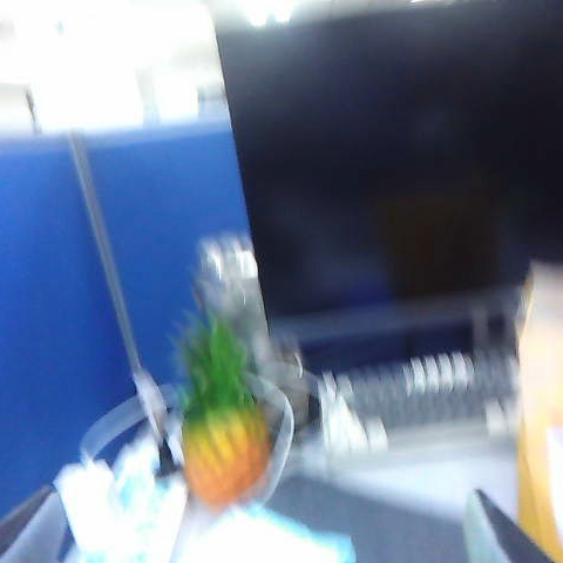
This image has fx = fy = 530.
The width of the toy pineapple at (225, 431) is 8.5 cm.
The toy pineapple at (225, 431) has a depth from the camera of 56.8 cm.
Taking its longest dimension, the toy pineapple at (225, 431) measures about 20.1 cm.
